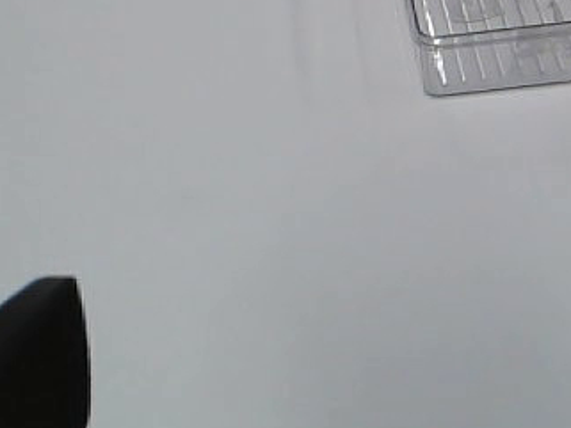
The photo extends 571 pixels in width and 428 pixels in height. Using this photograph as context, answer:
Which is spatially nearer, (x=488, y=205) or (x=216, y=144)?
(x=488, y=205)

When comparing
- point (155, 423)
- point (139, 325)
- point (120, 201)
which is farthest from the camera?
point (120, 201)

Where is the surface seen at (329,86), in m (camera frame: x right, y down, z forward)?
(0.024, -0.070, 0.478)

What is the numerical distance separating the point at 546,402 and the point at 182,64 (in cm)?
26.6

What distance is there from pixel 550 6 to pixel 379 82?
0.117m

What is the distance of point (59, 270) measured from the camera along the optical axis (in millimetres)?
429

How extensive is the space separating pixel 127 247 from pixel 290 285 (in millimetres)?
82

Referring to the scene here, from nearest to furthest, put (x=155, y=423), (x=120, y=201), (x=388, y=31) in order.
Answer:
(x=155, y=423) → (x=120, y=201) → (x=388, y=31)

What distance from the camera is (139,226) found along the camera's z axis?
439mm

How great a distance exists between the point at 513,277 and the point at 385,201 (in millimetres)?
72

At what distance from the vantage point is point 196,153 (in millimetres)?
461

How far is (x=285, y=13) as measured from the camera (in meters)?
0.514

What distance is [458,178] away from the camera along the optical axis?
1.430 ft

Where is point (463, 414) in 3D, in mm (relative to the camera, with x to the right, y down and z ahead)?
(73, 82, 370)

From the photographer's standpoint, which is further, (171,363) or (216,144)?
(216,144)

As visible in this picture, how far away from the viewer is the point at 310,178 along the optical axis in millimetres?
444

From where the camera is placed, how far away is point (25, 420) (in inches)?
4.14

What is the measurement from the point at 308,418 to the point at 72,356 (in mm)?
269

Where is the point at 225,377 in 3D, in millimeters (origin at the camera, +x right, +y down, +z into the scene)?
(-25, 69, 390)

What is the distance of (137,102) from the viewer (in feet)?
1.589

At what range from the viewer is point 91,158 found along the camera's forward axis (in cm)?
46.5
